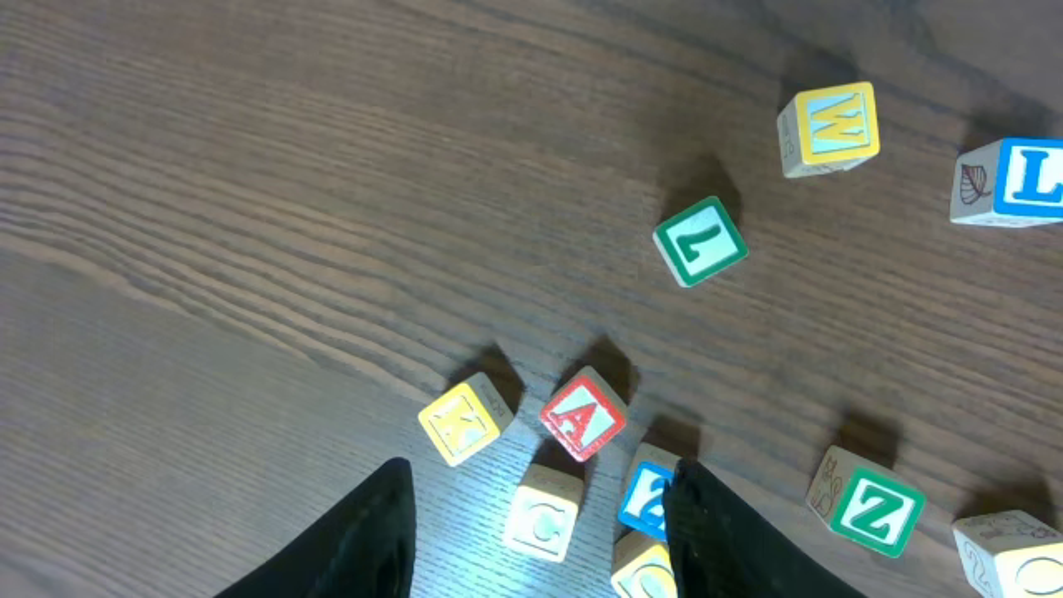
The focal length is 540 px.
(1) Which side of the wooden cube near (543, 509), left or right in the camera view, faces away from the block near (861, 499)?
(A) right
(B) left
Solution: (B) left
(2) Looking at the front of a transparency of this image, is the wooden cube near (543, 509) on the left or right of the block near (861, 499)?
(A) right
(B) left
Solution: (B) left
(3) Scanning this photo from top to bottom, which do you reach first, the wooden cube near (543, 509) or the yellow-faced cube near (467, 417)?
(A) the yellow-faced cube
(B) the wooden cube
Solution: (A) the yellow-faced cube
